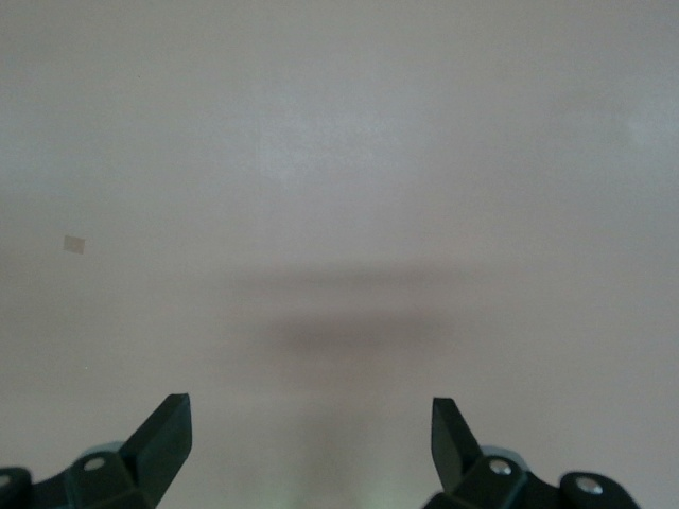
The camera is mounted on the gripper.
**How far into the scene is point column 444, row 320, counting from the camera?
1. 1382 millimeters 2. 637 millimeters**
2.

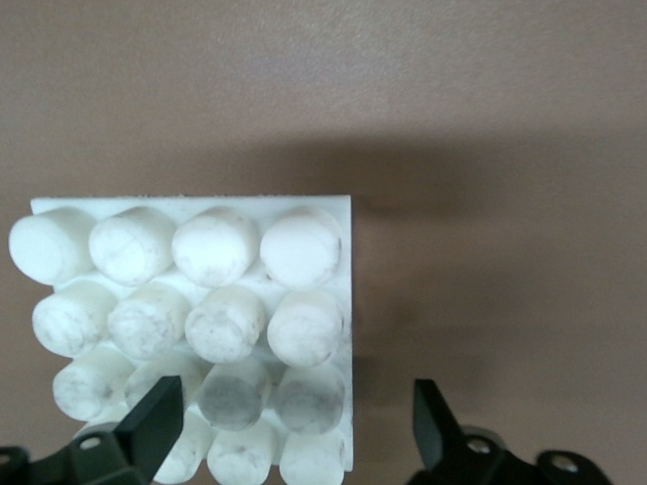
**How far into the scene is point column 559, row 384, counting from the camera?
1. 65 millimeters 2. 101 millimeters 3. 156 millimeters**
3.

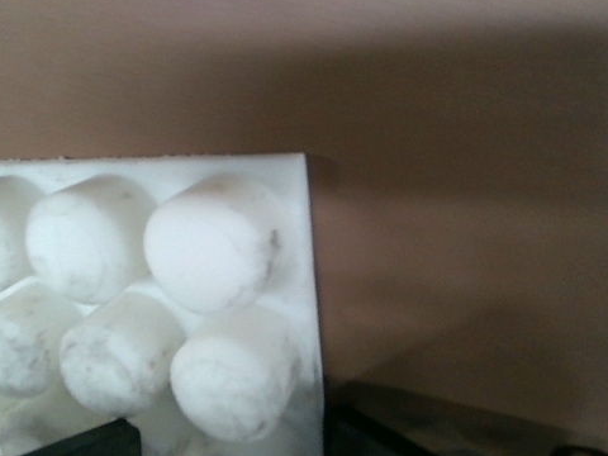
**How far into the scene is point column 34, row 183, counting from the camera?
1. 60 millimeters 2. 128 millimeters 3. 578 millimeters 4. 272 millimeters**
2.

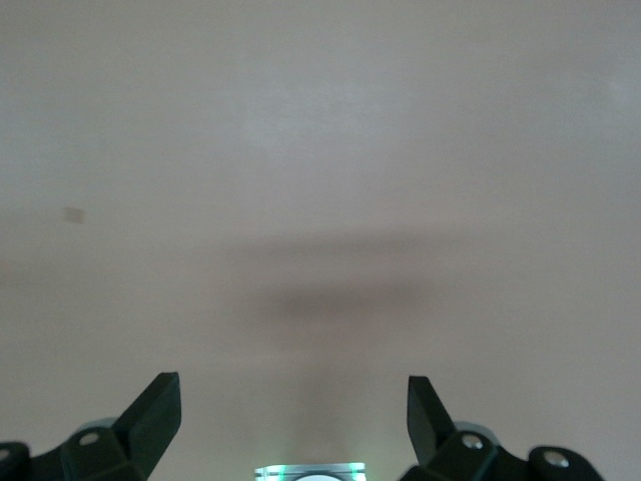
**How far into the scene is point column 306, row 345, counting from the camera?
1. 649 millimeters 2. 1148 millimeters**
1.

